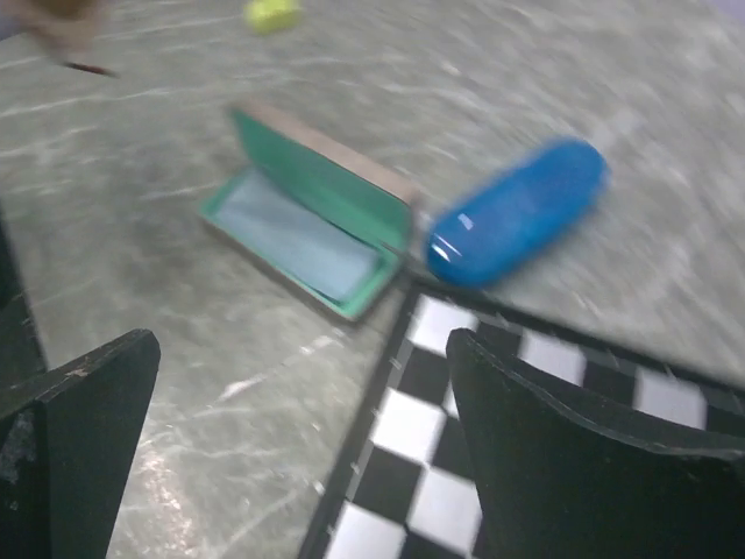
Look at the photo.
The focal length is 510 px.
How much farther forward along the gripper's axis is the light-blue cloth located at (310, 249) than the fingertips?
7.5 inches
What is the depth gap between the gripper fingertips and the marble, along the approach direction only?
14.7 inches
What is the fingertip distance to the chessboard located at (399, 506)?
7.4 inches
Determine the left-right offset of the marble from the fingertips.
4.8 inches right
